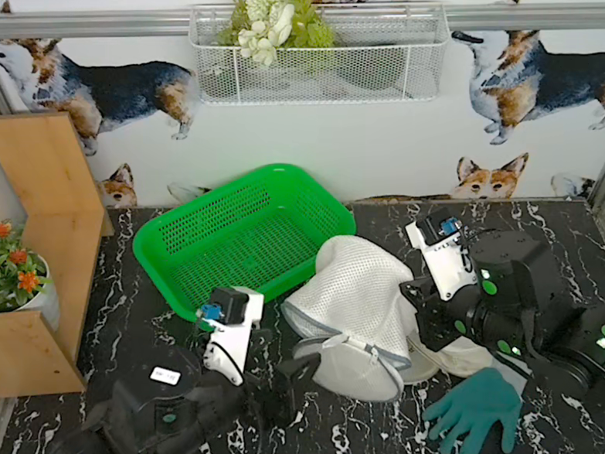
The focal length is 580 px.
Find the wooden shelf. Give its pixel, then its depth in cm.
(33, 349), 85.7 cm
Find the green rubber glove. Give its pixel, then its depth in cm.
(485, 397), 94.5 cm
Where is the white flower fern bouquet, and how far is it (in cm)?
(287, 13), 79.5 cm
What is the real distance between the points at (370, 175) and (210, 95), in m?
0.436
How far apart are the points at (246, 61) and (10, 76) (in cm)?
46.3
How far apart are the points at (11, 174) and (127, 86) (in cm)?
26.8
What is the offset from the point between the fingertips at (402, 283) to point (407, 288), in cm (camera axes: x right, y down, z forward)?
0.2, 0.4, -2.5
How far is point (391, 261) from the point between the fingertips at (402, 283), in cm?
3.6
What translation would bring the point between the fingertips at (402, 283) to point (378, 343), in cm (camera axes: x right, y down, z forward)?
-2.7, 7.8, 1.7
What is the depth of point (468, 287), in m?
0.617
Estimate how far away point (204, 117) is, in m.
1.116
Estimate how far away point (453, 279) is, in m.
0.621
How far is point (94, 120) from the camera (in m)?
1.107
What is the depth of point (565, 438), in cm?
91.4
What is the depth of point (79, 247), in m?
1.091
